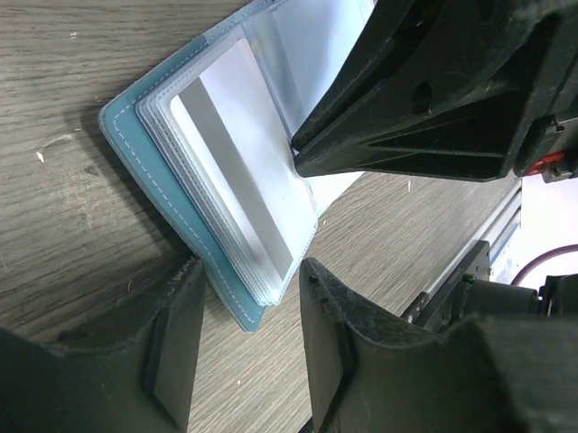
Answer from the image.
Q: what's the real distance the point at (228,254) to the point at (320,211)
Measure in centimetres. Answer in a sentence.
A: As the crow flies, the point at (228,254) to the point at (320,211) is 6.1 centimeters.
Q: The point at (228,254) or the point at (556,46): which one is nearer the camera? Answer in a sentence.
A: From the camera's viewpoint, the closer of the point at (228,254) and the point at (556,46) is the point at (556,46).
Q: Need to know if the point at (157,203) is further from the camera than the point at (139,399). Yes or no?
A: Yes
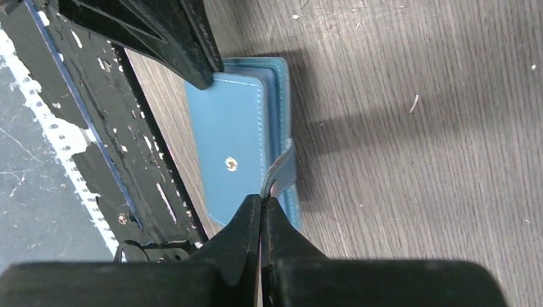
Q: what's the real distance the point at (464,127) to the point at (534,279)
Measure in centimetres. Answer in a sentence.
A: As the crow flies, the point at (464,127) to the point at (534,279) is 9.6 centimeters.
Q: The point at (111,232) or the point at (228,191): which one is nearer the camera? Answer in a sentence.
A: From the camera's viewpoint, the closer of the point at (111,232) and the point at (228,191) is the point at (228,191).
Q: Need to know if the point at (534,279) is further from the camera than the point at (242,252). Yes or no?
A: Yes
